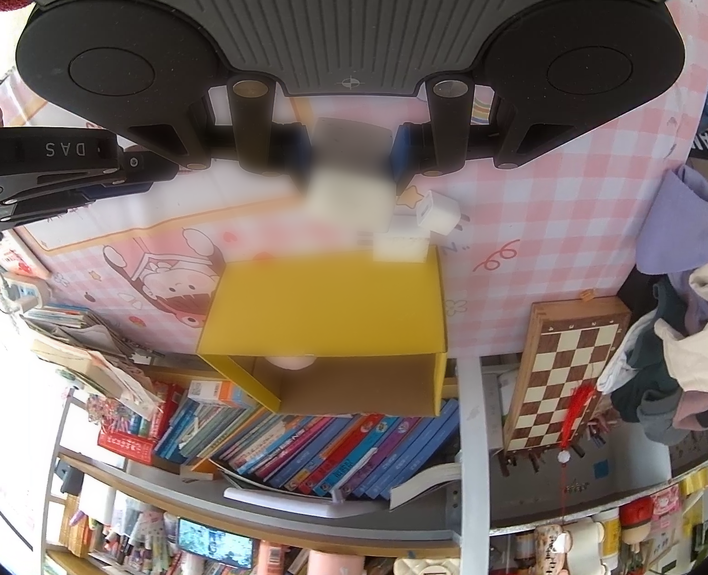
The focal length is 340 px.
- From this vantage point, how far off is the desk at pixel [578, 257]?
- 0.329 m
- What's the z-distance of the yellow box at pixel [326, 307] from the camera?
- 0.311 m
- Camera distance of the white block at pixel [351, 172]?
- 0.125 m
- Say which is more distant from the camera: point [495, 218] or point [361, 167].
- point [495, 218]
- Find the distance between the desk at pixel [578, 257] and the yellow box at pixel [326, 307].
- 0.286 m
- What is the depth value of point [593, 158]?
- 0.228 m
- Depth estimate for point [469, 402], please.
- 0.499 m
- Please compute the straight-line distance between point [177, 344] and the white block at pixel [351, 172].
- 0.612 m
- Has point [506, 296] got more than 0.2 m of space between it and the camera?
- yes
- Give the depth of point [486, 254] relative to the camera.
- 0.339 m
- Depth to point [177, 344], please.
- 0.604 m
